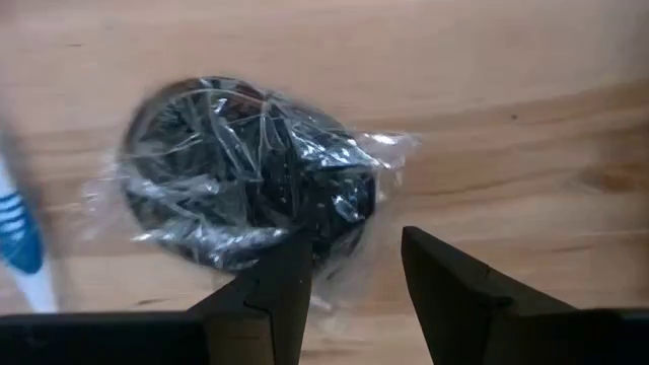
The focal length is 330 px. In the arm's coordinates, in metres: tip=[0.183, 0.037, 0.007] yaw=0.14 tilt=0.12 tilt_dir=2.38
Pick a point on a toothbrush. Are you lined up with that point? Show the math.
Toothbrush: pixel (21, 243)
Spot straight below the gripper: (361, 217)
Gap right in the image ~ -0.133 m
Gap up in the image ~ -0.011 m
Image right, in the arm's axes = (cos(yaw), sin(yaw)) = (cos(0.14), sin(0.14)) = (0.990, 0.140)
Image up, in the arm's axes = (-sin(yaw), cos(yaw)) = (-0.140, 0.990)
Move = gap right * image right + gap up * image up = -0.133 * (0.990, 0.140) + (-0.011) * (-0.140, 0.990) = (-0.130, -0.030) m
New position = tip + move = (0.183, 0.037) + (-0.130, -0.030) = (0.053, 0.007) m
Length of the move = sqrt((-0.130)**2 + (-0.030)**2) = 0.133 m
Lined up (within 0.02 m)? 0.133 >= 0.02, so no
